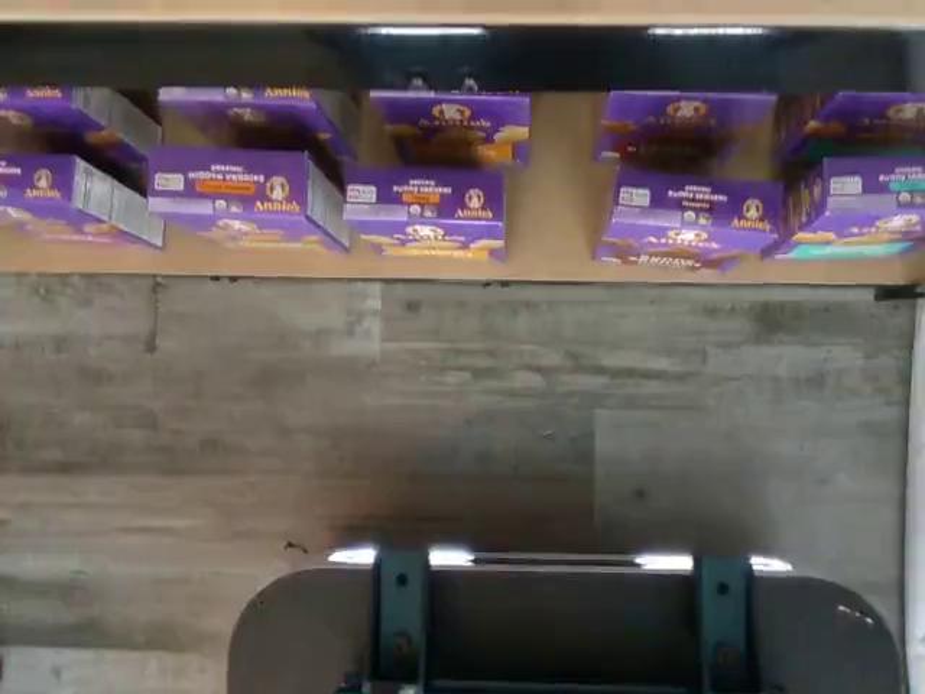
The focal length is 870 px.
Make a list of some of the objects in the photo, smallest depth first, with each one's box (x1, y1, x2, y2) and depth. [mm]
- purple snack box: [775, 156, 925, 260], 721 mm
- purple snack box: [597, 166, 782, 270], 726 mm
- purple snack box: [344, 166, 504, 260], 739 mm
- purple snack box: [149, 147, 350, 252], 747 mm
- purple snack box: [0, 153, 163, 249], 762 mm
- purple snack box: [776, 91, 925, 158], 776 mm
- purple snack box: [159, 87, 360, 160], 799 mm
- purple snack box: [0, 87, 160, 172], 805 mm
- purple snack box: [597, 91, 776, 163], 811 mm
- purple snack box: [370, 91, 530, 165], 813 mm

